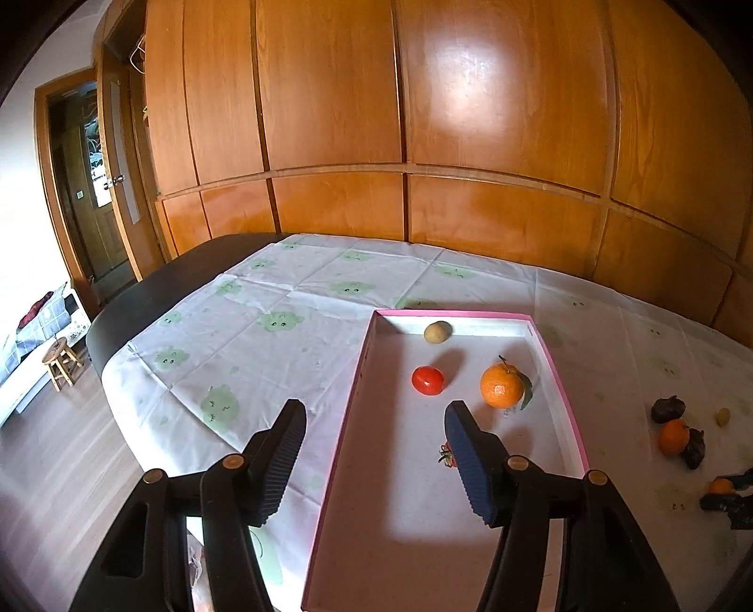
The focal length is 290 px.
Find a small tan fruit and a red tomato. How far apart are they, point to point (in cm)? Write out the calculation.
Small tan fruit: pixel (437, 332), depth ≈ 30.5 cm
Red tomato: pixel (427, 379), depth ≈ 24.7 cm
Difference in the image plane ≈ 4.5 cm
Depth difference = 30.5 - 24.7 = 5.8 cm
Total distance = √(difference in the image plane² + depth difference²) = √(4.5² + 5.8²) = 7.3 cm
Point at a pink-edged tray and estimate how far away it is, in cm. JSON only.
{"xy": [401, 540], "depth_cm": 15.6}
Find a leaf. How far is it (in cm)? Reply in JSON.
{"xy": [524, 379], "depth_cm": 22.1}
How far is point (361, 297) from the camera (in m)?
0.400
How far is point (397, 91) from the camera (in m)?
0.401
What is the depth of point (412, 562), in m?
0.142
